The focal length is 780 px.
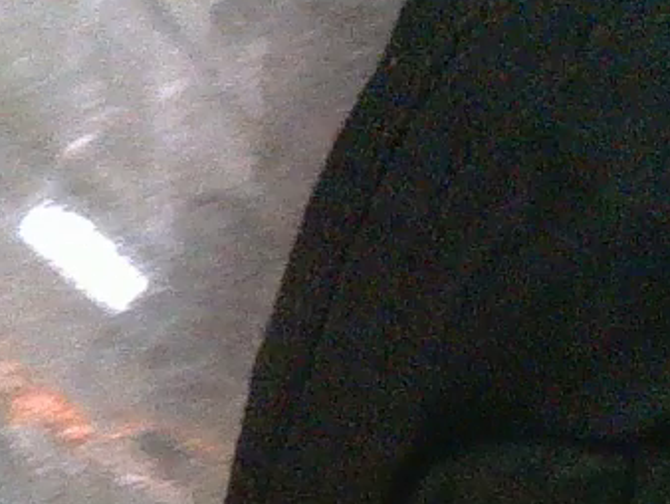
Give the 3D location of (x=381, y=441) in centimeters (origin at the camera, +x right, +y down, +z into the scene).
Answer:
(0.5, 2.0, 8.2)

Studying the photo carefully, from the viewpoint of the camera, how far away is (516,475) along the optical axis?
8.6 cm

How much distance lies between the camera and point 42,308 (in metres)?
0.081

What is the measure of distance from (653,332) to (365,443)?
0.033m

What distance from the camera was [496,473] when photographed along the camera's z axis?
8.6cm

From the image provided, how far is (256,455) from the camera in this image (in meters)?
0.085

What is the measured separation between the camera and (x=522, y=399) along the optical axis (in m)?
0.084

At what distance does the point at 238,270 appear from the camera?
0.079m

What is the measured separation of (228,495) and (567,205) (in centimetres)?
4.9

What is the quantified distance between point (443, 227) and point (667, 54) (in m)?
0.026

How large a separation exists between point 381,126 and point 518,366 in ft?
0.096

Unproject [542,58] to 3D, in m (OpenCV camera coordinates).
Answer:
(0.019, -0.018, 0.075)

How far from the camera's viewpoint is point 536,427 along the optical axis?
0.085 m

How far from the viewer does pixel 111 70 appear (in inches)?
2.92

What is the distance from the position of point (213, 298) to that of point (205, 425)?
15 millimetres

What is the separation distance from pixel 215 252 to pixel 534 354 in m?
0.035

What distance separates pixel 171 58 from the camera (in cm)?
7.4

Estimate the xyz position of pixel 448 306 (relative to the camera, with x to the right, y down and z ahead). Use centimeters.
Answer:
(1.2, 0.6, 8.0)
